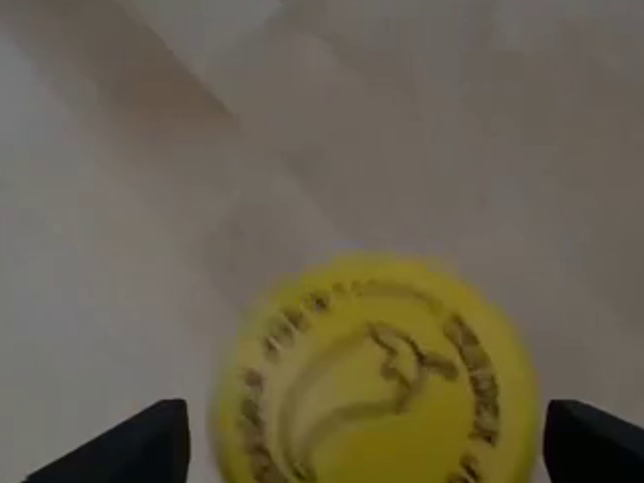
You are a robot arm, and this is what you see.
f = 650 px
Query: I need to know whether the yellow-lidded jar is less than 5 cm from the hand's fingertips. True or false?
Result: True.
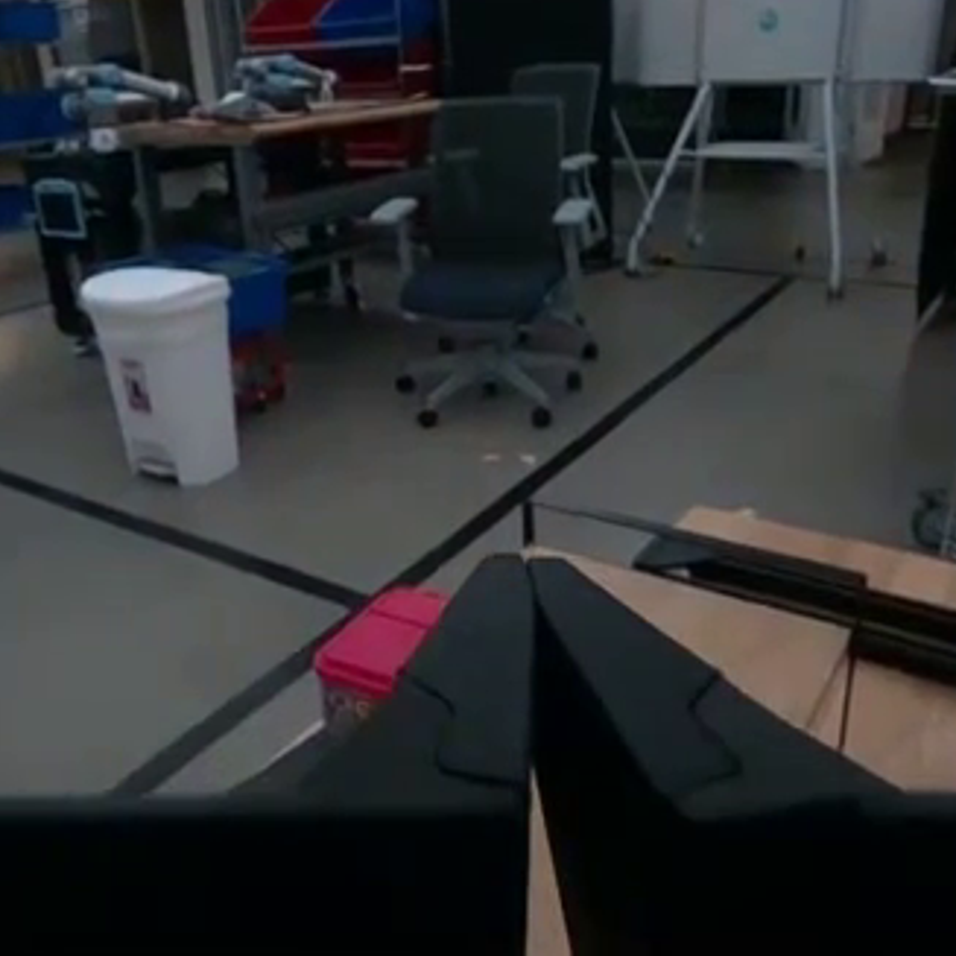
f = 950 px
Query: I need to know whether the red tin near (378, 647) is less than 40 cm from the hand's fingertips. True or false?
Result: True.
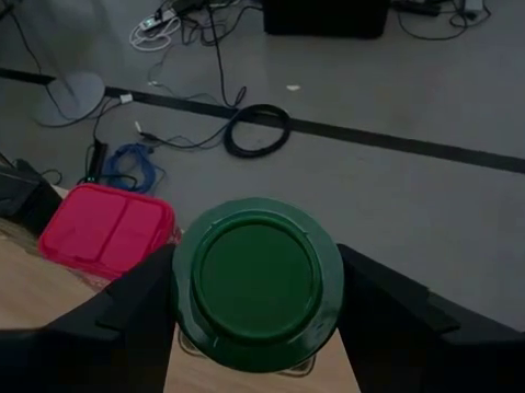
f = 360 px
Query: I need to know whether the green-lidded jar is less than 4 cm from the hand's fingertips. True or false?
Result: True.
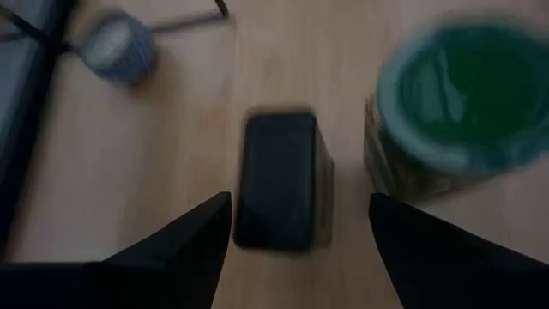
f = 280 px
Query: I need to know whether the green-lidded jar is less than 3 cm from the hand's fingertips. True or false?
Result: False.
